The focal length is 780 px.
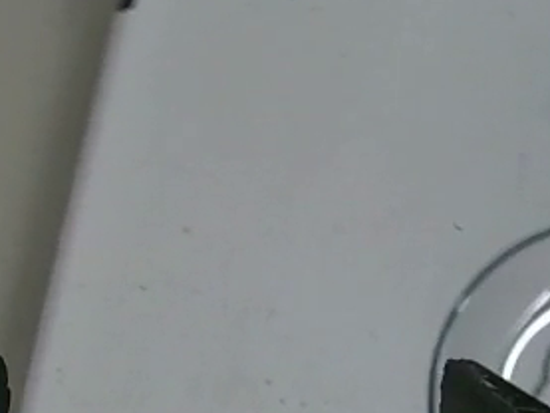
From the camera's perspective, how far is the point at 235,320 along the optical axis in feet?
2.128

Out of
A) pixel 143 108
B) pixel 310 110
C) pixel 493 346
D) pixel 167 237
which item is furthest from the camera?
pixel 143 108

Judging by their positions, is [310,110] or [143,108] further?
[143,108]

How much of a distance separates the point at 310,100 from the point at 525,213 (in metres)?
0.230

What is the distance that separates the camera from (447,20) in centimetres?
60.2

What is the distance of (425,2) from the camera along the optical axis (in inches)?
24.46

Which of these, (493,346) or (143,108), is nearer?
(493,346)

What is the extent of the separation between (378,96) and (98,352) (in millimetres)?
370

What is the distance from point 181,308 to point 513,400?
59.7cm

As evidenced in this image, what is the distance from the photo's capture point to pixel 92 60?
0.954m

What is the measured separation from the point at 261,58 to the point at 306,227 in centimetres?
19.0

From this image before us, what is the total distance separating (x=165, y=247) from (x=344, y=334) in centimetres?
23.8

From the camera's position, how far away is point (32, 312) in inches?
34.44

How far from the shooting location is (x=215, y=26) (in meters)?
0.800

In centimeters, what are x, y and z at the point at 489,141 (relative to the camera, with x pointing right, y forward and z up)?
(14.6, 54.2, 4.3)

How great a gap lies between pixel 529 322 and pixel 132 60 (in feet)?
1.866

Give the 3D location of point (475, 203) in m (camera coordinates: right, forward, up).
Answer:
(0.135, 0.533, 0.001)

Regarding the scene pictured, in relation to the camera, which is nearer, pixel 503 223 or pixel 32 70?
pixel 503 223

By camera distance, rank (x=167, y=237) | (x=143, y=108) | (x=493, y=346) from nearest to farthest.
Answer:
1. (x=493, y=346)
2. (x=167, y=237)
3. (x=143, y=108)

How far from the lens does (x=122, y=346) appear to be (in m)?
0.738

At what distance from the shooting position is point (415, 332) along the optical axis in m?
0.531

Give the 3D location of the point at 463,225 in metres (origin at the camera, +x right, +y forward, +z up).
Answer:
(0.127, 0.534, -0.014)

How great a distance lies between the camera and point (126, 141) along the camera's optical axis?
84.3 centimetres
